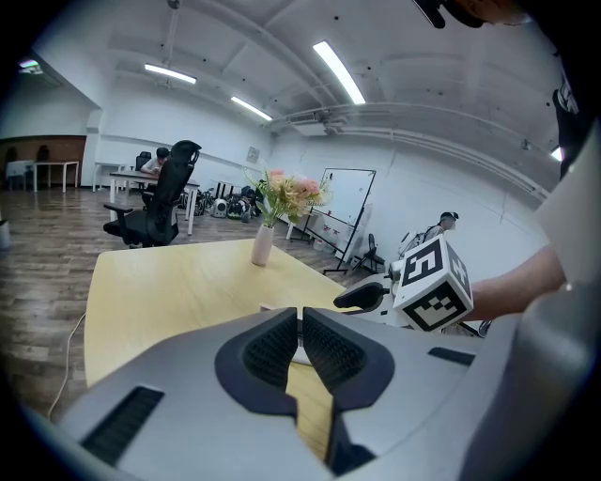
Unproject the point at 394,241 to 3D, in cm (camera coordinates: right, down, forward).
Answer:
(194.9, 6.6, 262.1)

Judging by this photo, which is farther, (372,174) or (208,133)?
(208,133)

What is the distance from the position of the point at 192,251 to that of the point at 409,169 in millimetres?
3719

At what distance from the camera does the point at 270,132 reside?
15.350 ft

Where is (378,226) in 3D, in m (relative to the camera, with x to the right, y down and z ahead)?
(1.703, -0.256, 2.848)

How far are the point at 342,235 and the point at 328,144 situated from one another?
2.70m

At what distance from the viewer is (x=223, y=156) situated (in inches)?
155.19

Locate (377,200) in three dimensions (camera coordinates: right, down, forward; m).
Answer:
(1.712, -0.850, 2.896)

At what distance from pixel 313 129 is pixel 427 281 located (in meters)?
4.53

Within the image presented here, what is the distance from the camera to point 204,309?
0.23m

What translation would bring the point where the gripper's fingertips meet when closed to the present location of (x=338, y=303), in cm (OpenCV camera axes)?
(6.4, 6.8, 13.8)

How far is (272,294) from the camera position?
34.5cm

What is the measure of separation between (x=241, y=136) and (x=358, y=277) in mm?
5408

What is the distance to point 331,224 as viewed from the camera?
135.40 inches

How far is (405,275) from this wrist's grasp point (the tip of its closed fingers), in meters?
0.12

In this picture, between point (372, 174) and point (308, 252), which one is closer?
point (372, 174)

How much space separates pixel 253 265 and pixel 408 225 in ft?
10.23

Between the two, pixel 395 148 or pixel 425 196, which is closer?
pixel 425 196

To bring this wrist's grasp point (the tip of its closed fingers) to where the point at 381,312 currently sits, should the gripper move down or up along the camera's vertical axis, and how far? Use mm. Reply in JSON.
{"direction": "down", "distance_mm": 45}

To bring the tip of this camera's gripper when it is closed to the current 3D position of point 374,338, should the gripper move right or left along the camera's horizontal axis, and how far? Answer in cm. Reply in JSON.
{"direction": "right", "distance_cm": 2.8}

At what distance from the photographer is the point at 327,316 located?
0.10 m

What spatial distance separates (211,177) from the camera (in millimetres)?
3951

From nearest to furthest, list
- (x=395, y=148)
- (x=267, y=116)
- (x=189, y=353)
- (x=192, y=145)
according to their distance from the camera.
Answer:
(x=189, y=353) → (x=192, y=145) → (x=395, y=148) → (x=267, y=116)

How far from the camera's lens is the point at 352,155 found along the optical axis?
3.23 meters

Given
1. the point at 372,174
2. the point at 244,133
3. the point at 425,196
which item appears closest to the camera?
the point at 372,174

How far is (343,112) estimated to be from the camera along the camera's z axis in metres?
2.67

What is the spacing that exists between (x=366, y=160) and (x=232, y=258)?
3.74m
